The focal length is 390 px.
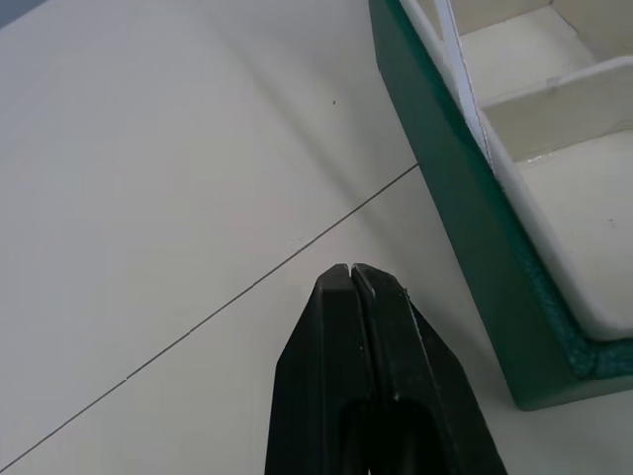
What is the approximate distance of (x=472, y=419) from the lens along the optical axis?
0.056 meters

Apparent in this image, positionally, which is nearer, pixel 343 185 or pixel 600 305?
pixel 600 305

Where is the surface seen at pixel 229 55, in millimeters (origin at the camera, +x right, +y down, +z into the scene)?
(-55, -116, 248)

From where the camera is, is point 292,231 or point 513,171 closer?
point 513,171

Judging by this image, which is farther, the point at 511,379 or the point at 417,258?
the point at 417,258

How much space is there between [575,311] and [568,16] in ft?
0.536

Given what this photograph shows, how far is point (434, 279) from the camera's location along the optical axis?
0.139m

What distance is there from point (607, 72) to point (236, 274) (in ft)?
0.473

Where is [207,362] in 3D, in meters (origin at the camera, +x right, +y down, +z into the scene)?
(-0.042, 0.048, 0.151)

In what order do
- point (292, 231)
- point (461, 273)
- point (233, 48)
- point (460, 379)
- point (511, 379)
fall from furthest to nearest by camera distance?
1. point (233, 48)
2. point (292, 231)
3. point (461, 273)
4. point (511, 379)
5. point (460, 379)

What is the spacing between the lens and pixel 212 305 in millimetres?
162

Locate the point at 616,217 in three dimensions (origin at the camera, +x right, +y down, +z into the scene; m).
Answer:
(0.099, -0.007, 0.127)

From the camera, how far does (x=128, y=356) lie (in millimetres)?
163

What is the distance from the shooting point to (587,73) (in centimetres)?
10.9

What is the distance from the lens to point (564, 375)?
0.234 ft

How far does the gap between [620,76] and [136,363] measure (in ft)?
0.642

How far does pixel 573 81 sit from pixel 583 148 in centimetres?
4.0

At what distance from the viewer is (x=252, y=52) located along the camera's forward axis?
0.242m

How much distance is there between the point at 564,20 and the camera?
0.567 ft

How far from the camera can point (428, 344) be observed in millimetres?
67

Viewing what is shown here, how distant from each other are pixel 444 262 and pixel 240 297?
0.266 feet

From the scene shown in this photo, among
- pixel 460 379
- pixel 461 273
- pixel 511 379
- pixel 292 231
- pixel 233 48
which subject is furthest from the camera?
pixel 233 48
